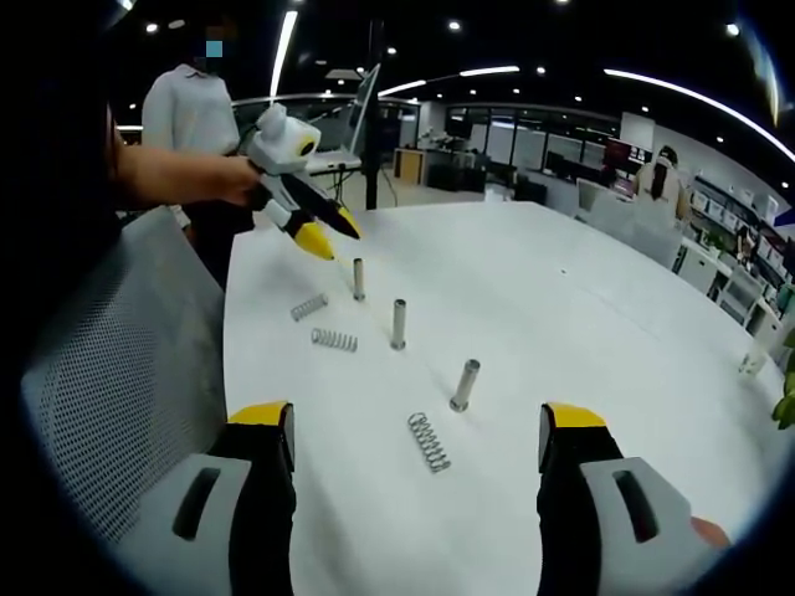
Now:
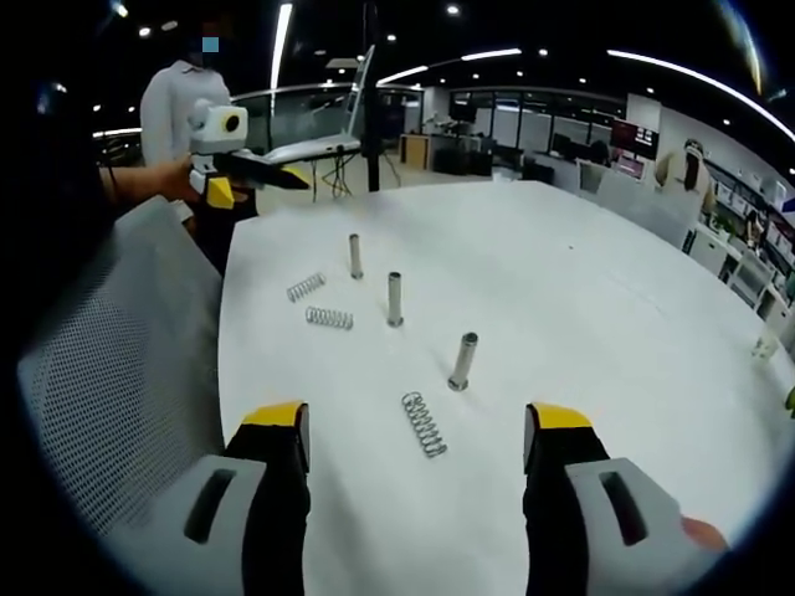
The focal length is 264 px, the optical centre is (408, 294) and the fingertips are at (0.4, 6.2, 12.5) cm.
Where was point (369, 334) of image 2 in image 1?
[373, 357]
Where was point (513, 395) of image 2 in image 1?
[511, 415]
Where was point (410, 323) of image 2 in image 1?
[412, 346]
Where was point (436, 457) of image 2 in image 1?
[440, 472]
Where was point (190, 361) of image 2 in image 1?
[197, 382]
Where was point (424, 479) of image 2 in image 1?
[427, 493]
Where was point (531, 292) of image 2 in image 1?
[527, 317]
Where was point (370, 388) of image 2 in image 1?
[376, 408]
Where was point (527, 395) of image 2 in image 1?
[528, 411]
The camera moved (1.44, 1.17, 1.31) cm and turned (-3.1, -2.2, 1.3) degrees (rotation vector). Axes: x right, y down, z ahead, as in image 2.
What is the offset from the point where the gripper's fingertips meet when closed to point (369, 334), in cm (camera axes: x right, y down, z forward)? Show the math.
Same point in image 1: (373, 357)
Lens distortion: small
With the camera's turn undone = (373, 357) rotated by (3.1, 2.2, -1.3) degrees = (385, 342)
Parallax in x = 385 - 369 = 16 px
Pixels from centre = 385 - 408 = -23 px
Depth = (focal length · move right - pixels from centre · move ahead) / parallax = (264 · 1.44 - (-23) · 1.31) / 16 = (380.16 - (-30.13)) / 16 = 410.29 / 16 = 25.6 cm
Right of the camera = (x - centre x) · depth / focal length = (369 - 408) · 25.6 / 264 = -3.8 cm
Down from the camera = (y - centre y) · depth / focal length = (334 - 294) · 25.6 / 264 = 3.9 cm
From the fingertips = (right, down, depth) - fingertips = (-3.8, 3.9, 25.6) - (0.4, 6.2, 12.5) = (-4.2, -2.3, 13.1) cm
Is that point where the fingertips would close? no
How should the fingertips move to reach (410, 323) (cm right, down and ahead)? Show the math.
Same point in image 1: (412, 346)
Lens distortion: small
With the camera's turn undone = (412, 346) rotated by (3.1, 2.2, -1.3) degrees = (423, 331)
Parallax in x = 423 - 410 = 13 px
Pixels from centre = 423 - 408 = 15 px
Depth = (focal length · move right - pixels from centre · move ahead) / parallax = (264 · 1.44 - 15 · 1.31) / 13 = (380.16 - 19.65) / 13 = 360.51 / 13 = 27.7 cm
Right of the camera = (x - centre x) · depth / focal length = (410 - 408) · 27.7 / 264 = 0.2 cm
Down from the camera = (y - centre y) · depth / focal length = (323 - 294) · 27.7 / 264 = 3.0 cm
From the fingertips = (right, down, depth) - fingertips = (0.2, 3.0, 27.7) - (0.4, 6.2, 12.5) = (-0.2, -3.2, 15.2) cm
Is that point where the fingertips would close? no
